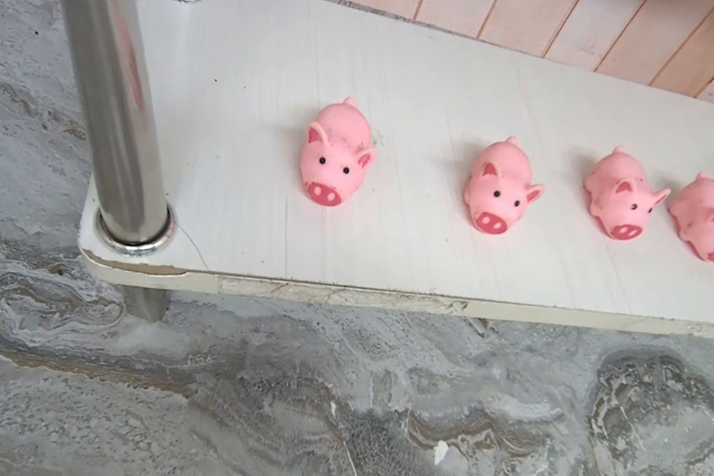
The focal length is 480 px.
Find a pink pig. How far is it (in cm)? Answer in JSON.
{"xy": [335, 156], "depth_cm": 21.2}
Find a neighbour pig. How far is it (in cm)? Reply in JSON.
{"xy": [712, 225], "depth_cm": 27.6}
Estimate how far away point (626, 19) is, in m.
0.472
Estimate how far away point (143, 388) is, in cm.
23.1
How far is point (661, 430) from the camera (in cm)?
30.4
